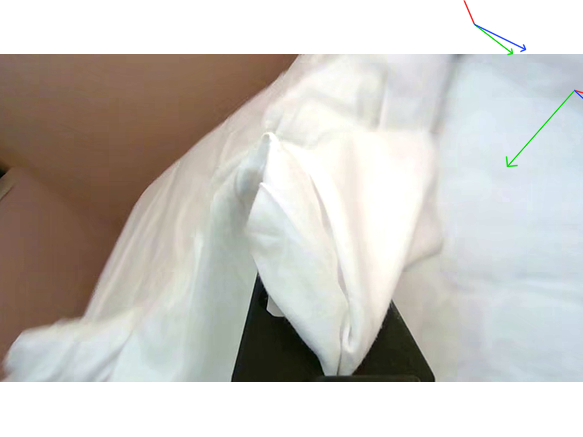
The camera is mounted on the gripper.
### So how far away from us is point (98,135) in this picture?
2.24 m

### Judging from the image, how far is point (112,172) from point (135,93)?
0.61 m

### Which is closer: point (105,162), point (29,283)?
Point (29,283)

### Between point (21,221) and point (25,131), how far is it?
0.57 m

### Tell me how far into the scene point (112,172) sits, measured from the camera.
2.42 m

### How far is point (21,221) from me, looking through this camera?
2.20 m

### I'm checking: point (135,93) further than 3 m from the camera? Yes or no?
No

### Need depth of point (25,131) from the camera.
2.15 m

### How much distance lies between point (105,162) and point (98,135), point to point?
0.20 m

